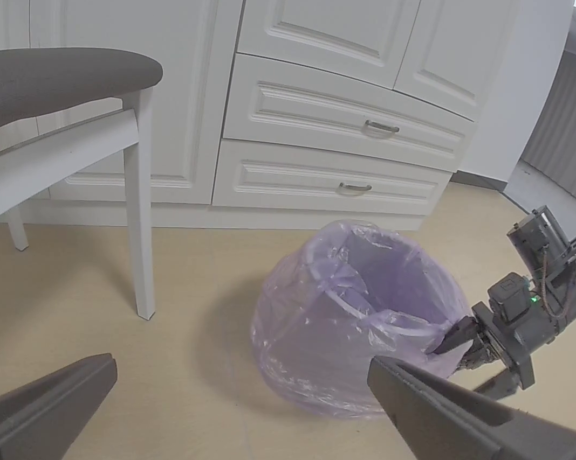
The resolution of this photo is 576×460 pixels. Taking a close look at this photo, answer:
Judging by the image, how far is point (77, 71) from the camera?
0.146 metres

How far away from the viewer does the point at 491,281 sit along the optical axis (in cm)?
93.1

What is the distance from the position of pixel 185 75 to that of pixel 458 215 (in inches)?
55.52

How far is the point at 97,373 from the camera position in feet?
0.229

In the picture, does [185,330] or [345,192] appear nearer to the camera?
[185,330]

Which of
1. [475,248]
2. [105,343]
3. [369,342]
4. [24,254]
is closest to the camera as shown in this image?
[369,342]

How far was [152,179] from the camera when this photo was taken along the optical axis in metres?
0.591

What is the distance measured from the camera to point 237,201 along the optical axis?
704mm

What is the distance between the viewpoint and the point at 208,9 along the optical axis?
0.412m

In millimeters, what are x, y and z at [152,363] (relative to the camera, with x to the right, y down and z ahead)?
(-222, 231, 409)

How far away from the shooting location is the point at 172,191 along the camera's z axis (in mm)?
624

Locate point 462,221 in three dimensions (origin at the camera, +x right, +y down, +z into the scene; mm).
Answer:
(877, -38, 1310)

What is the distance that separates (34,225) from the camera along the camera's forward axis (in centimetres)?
53.8

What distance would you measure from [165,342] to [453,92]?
95.4 centimetres

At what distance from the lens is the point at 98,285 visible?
19.28 inches

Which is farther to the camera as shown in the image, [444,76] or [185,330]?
[444,76]

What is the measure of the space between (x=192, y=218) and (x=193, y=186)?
0.338 feet

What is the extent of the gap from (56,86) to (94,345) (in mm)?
440

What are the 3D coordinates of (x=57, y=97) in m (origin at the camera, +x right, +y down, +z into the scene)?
(-0.147, -0.088, 0.132)

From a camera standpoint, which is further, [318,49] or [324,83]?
[324,83]

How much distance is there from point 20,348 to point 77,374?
0.498 meters

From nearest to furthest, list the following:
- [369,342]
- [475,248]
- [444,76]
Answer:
[369,342], [444,76], [475,248]

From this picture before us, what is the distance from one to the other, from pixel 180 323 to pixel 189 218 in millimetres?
302
